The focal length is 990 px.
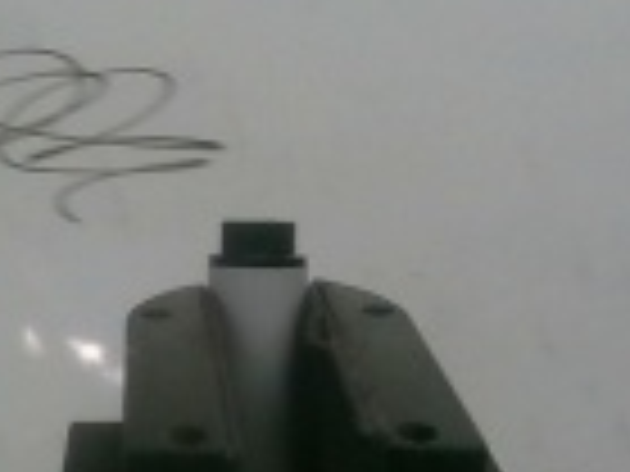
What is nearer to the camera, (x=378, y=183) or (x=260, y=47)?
(x=378, y=183)

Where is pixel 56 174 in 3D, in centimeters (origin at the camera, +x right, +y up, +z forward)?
(-6.4, 1.5, 24.0)

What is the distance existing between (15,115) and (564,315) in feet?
0.468

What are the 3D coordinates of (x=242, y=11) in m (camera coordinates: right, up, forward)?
(-0.019, 0.055, 0.249)

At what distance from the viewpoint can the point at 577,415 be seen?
7.66 inches

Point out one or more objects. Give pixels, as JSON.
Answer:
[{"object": "white marker", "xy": [256, 451]}]

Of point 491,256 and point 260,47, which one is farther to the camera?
point 260,47

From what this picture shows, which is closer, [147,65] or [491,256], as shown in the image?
[491,256]

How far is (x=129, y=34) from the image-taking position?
25.4cm

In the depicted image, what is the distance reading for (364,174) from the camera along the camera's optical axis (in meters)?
0.224

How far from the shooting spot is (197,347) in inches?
3.61

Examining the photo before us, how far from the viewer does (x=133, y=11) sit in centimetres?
25.6

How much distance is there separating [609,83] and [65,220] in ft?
0.411

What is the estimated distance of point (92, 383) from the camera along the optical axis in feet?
0.703

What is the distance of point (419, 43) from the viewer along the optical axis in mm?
235

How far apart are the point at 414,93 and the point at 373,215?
31mm

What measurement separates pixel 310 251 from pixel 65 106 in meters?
0.078

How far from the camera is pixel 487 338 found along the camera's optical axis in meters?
0.204
